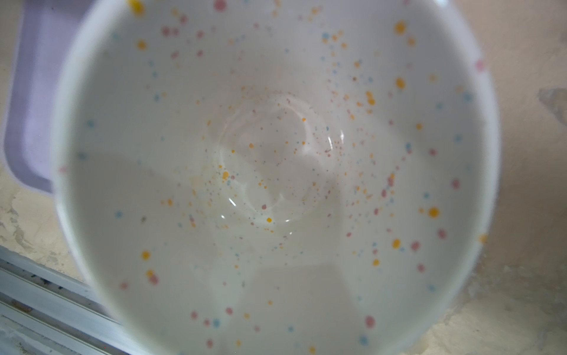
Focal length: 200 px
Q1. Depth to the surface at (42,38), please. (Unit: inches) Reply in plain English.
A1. Along the camera's viewing axis, the surface at (42,38) is 6.7 in out.

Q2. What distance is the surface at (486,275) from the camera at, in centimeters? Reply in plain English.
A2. Seen from the camera, the surface at (486,275) lies at a depth of 14.5 cm.

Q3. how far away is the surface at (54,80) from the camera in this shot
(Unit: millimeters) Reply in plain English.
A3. Relative to the camera, the surface at (54,80) sits at a depth of 171 mm.

